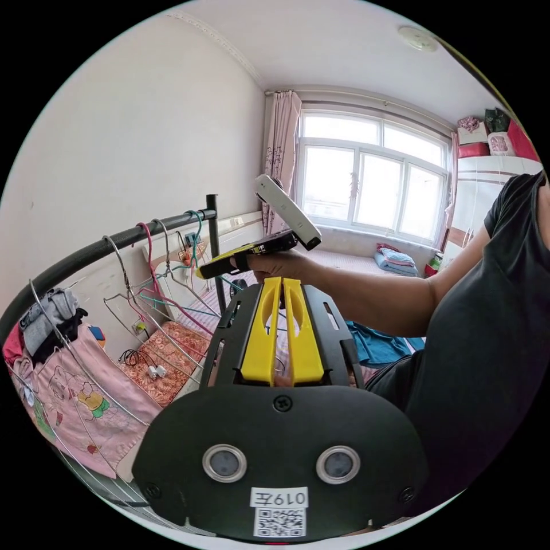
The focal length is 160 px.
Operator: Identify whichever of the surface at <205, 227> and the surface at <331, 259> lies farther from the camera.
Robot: The surface at <331, 259>
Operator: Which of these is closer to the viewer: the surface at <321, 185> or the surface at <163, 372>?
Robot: The surface at <163, 372>
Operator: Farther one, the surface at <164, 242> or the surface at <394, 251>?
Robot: The surface at <394, 251>
